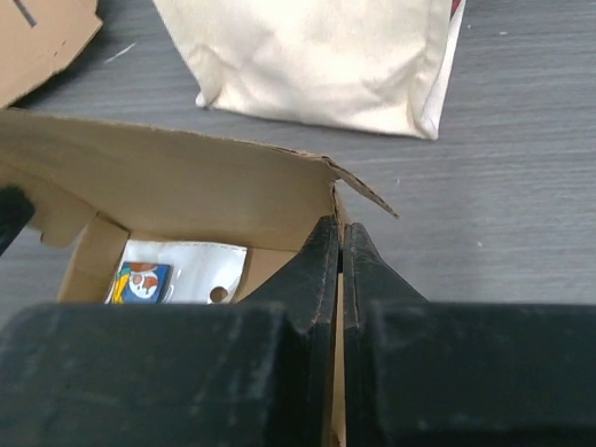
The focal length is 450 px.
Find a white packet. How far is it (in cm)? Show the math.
Pixel: (172, 271)
Edges: (116, 272), (242, 272)
Span in pixels = 242 - 116 = 126 px
Real span: about 6.0 cm
Depth = focal length * real span / span in pixels = 450 * 6.0 / 126 = 21.4 cm
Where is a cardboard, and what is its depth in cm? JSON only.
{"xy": [40, 20], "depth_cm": 31.8}
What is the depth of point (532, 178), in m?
0.235
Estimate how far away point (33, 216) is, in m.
0.169
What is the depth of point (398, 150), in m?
0.251
